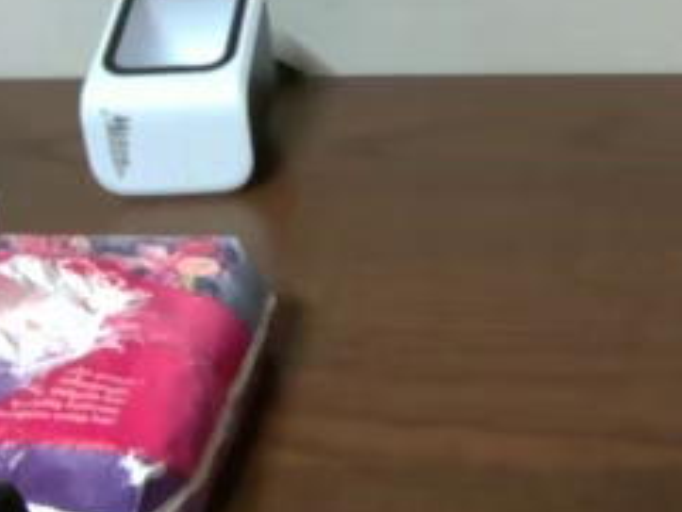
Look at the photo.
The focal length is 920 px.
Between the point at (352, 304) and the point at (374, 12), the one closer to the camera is the point at (352, 304).
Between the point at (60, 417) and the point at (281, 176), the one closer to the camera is the point at (60, 417).
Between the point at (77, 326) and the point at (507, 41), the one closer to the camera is the point at (77, 326).
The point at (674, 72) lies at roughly 56.9 cm from the camera.
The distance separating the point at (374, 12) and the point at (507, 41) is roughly 8.9 cm.
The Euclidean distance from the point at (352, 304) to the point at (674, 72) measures 29.9 cm.
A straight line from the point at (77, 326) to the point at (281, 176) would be 21.6 cm long.
